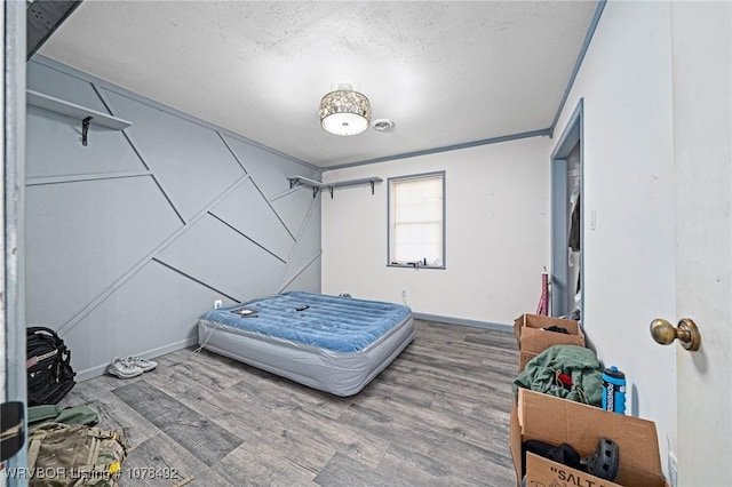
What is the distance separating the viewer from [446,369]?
7.88 feet

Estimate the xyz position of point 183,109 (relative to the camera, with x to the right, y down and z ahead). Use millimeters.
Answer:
(-1925, -1418, 2787)

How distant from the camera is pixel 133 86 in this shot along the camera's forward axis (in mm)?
2381

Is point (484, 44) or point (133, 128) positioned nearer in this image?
point (484, 44)

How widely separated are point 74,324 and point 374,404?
2476 millimetres

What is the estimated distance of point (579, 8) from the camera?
1600 mm

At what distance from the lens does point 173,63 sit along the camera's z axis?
2.11 metres

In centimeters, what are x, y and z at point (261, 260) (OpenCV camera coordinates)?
(-149, 24, 377)

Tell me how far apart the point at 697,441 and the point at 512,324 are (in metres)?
3.13

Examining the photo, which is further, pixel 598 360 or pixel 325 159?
pixel 325 159

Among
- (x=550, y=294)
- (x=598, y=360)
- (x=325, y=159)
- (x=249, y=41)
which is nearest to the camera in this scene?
(x=598, y=360)

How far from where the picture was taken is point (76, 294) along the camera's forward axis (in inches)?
84.3

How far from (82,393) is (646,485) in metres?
3.28

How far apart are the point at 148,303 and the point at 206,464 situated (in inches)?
73.1

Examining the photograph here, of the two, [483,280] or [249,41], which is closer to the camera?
[249,41]

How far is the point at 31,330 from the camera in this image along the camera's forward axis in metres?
1.82

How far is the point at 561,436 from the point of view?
3.57 ft

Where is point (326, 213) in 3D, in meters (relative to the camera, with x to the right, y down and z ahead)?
(-0.73, -0.56, 4.90)

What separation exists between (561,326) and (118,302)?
3829 millimetres

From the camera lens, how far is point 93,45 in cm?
191

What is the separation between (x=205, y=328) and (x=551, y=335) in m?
3.13

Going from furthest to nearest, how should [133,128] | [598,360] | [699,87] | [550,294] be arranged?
[550,294], [133,128], [598,360], [699,87]

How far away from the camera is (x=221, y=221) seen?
322cm
